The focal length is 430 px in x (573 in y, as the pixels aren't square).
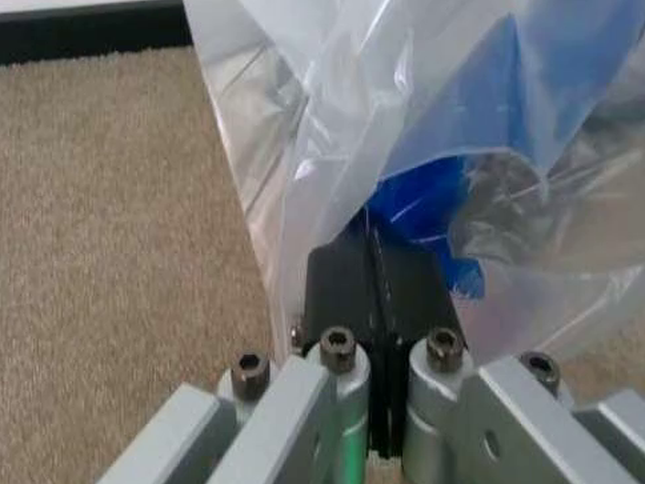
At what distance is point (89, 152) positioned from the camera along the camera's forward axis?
465 mm

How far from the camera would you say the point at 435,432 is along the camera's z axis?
0.292ft

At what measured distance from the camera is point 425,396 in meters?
0.09

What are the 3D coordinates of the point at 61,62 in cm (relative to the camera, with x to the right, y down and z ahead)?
(-31.7, -16.4, 52.2)

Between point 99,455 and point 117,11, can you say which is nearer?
point 99,455

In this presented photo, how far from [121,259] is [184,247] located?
0.06m

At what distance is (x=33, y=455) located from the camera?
328mm

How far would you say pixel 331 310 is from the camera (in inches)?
4.13

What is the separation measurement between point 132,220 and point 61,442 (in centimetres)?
16.3

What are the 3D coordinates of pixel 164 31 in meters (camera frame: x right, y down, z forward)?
(-0.192, -0.192, 0.524)

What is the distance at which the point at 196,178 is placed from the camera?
456mm

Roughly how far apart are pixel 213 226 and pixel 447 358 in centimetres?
36.7

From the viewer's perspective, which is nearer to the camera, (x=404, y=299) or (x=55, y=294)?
(x=404, y=299)

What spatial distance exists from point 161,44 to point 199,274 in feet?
0.84

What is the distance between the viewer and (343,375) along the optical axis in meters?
0.09

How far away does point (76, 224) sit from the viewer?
42.5cm

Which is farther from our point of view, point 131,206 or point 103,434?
point 131,206

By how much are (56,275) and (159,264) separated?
93mm

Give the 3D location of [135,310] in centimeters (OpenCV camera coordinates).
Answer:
(-16.7, 4.5, 38.6)

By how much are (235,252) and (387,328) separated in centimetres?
33.4

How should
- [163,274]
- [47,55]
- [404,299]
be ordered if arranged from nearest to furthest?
[404,299], [163,274], [47,55]

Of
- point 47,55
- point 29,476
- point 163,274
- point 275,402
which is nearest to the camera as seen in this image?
point 275,402

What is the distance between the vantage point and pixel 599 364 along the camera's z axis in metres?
0.38
